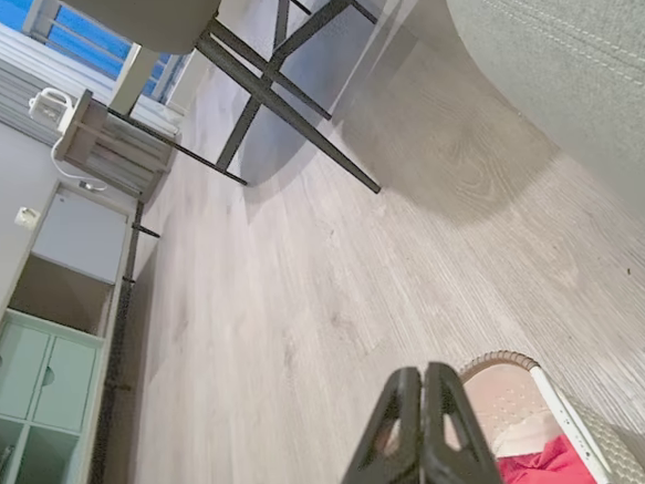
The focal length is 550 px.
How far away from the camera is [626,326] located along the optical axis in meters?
0.521

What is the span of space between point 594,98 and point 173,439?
1554 mm

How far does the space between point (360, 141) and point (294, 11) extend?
3.403 ft

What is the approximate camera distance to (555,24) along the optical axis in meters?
0.292

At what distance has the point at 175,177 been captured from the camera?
3.213m

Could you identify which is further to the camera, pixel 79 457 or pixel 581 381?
pixel 79 457

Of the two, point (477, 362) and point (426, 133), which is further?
point (426, 133)

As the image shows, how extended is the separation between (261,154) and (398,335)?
4.078ft

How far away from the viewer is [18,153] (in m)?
3.669

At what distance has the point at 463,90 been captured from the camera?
3.301 feet

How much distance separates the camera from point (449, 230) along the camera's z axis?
0.856m

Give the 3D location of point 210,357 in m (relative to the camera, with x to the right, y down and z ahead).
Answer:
(-0.309, 0.327, 1.585)

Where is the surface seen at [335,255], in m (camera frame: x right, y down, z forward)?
(0.031, 0.029, 1.173)

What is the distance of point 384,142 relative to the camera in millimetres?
1194

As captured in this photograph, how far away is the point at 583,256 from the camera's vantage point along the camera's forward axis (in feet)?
1.994

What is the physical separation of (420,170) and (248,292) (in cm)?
69.5

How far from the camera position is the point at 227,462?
1.221m

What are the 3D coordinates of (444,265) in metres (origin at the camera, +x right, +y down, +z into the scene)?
(0.190, 0.036, 0.834)

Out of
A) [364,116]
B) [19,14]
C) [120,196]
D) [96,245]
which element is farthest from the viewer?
[19,14]

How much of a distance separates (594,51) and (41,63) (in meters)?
4.024

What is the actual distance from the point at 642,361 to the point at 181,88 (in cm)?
359.7

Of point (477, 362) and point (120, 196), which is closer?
point (477, 362)

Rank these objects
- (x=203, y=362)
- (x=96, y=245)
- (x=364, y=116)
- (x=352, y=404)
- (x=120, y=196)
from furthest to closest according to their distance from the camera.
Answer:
1. (x=120, y=196)
2. (x=96, y=245)
3. (x=203, y=362)
4. (x=364, y=116)
5. (x=352, y=404)
